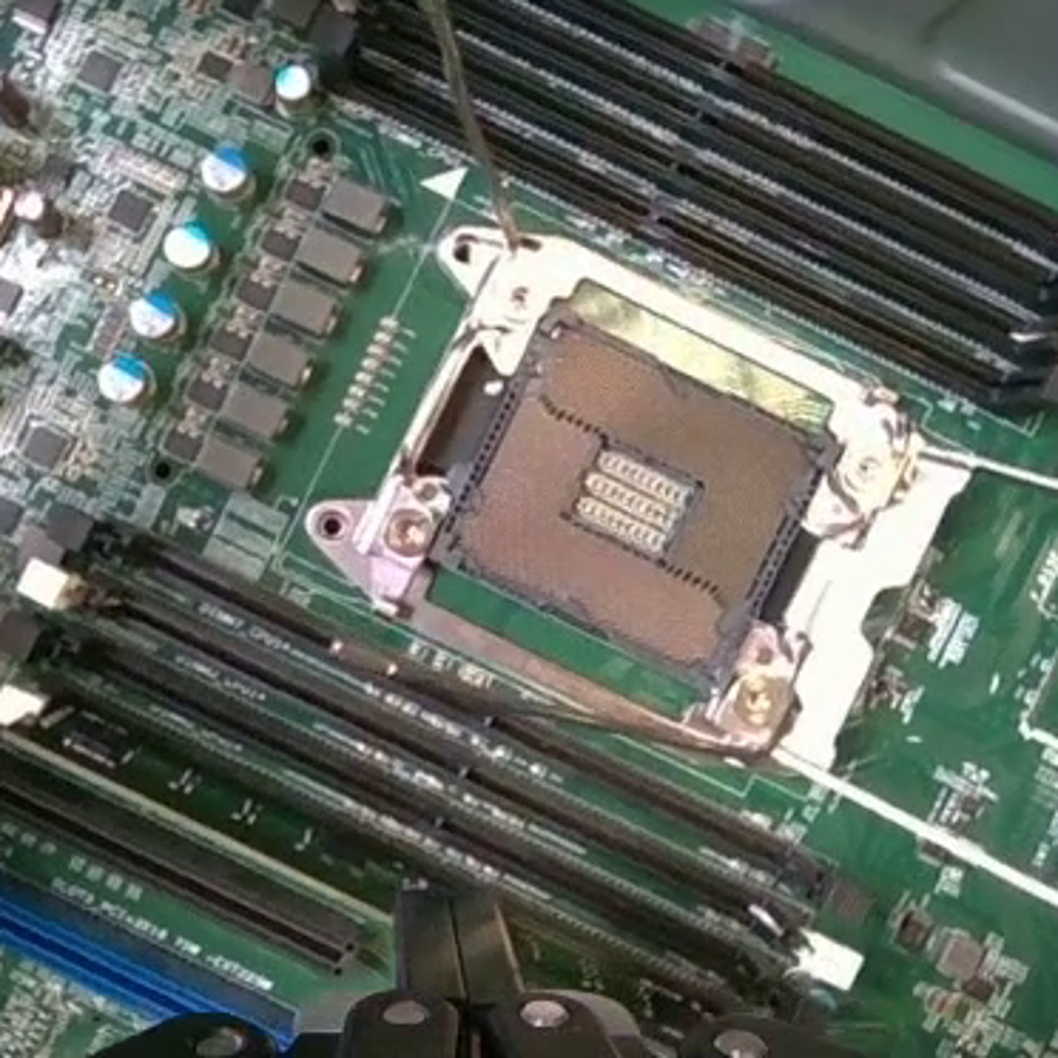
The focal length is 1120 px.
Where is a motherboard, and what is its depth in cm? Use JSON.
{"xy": [743, 567], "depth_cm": 20.5}
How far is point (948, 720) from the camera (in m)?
0.21
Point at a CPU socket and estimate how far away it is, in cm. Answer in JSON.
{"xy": [635, 467], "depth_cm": 20.6}
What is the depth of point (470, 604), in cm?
20.6
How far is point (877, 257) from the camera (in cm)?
20.2
